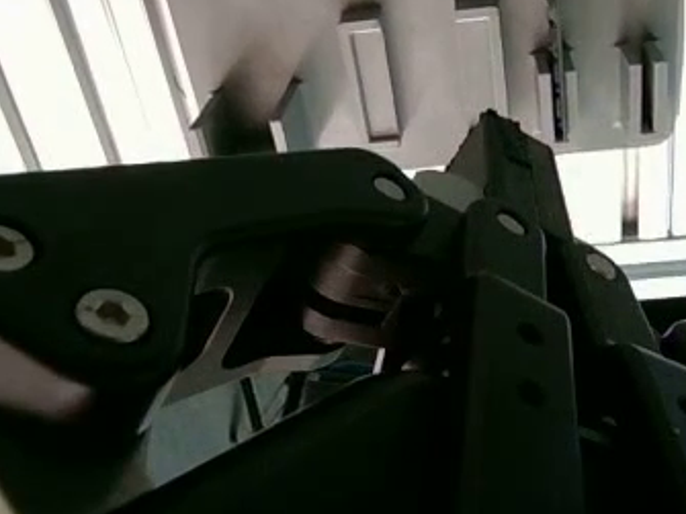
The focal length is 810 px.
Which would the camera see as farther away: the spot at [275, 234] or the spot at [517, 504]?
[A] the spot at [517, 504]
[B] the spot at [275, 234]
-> B
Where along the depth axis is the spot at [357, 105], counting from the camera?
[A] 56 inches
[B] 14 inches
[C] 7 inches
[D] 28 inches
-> B
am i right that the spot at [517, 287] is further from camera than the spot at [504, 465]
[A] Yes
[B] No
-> A
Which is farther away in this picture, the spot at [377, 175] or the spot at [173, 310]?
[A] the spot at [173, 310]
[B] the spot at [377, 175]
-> B
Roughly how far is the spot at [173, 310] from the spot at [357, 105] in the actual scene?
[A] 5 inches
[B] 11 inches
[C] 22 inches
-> B
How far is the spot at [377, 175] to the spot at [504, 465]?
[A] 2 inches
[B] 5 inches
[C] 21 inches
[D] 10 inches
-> A
